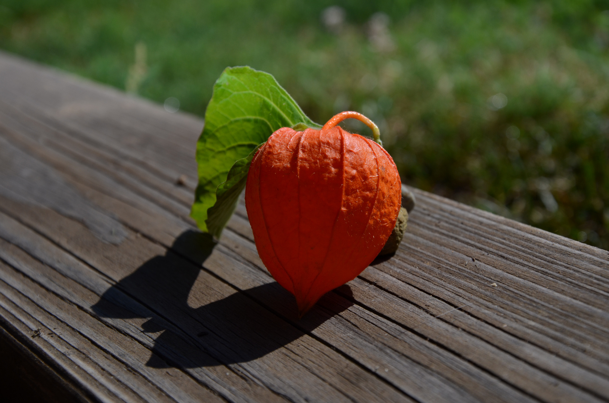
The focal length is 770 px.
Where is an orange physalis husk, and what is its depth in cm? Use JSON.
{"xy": [320, 207], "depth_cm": 22.8}
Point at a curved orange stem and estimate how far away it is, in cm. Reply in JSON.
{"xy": [357, 117], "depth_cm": 24.3}
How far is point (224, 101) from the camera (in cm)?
26.3
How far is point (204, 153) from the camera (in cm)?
27.0
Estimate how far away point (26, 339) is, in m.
0.241
